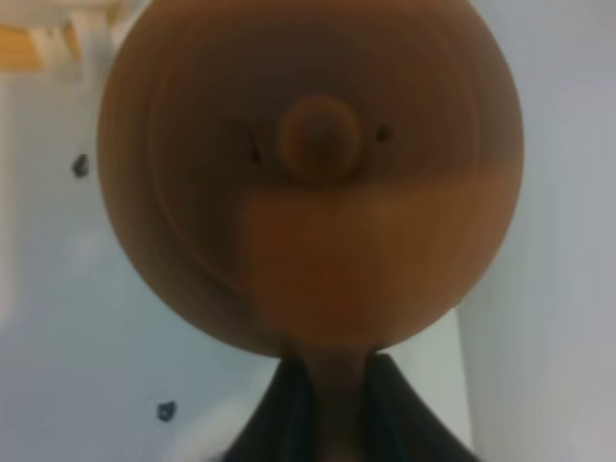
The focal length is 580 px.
Q1. Which has the larger depth value, the spot at (574, 149) or the spot at (30, 327)?
A1. The spot at (574, 149).

Q2. How far away does the spot at (24, 112) sit from the point where this was shot?
A2. 16.9 cm.

Q3. Now find how far the spot at (50, 267) is from the spot at (24, 112).
A3. 4.6 cm.

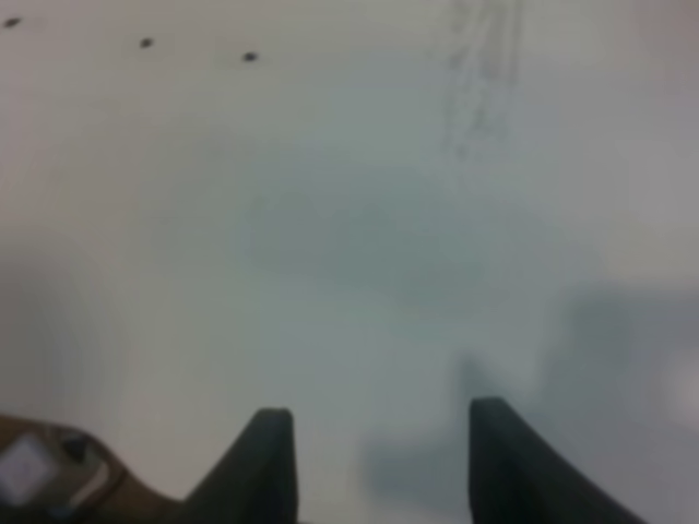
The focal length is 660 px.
Q4. Which has the larger depth value, the spot at (13, 31) or the spot at (449, 361)?
A4. The spot at (13, 31).

Q5. How far away does the spot at (664, 70) sit from the point where this was shot?
A5. 41.2 cm.

Q6. Now find how far the spot at (436, 145) is from the spot at (11, 237).
A6. 24.5 cm.

